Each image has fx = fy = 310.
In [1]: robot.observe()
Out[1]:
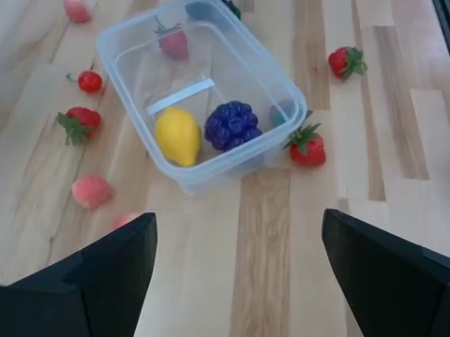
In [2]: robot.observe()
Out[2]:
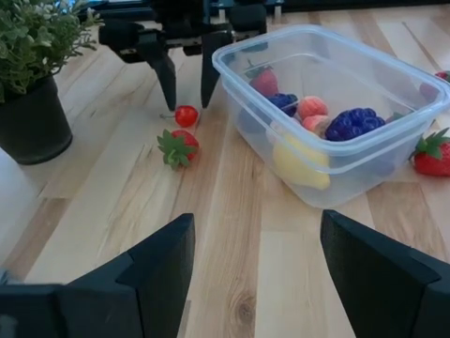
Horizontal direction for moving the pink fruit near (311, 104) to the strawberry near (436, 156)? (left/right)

right

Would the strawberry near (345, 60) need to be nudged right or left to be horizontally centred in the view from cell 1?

left

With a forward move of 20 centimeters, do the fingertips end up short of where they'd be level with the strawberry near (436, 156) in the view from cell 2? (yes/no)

no

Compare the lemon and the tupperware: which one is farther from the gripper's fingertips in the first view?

the tupperware

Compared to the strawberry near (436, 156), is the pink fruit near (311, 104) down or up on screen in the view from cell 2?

up

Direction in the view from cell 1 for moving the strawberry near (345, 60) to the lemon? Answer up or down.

down

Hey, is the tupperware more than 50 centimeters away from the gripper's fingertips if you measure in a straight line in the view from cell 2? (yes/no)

no

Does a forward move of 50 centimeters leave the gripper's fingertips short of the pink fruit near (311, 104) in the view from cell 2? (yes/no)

no

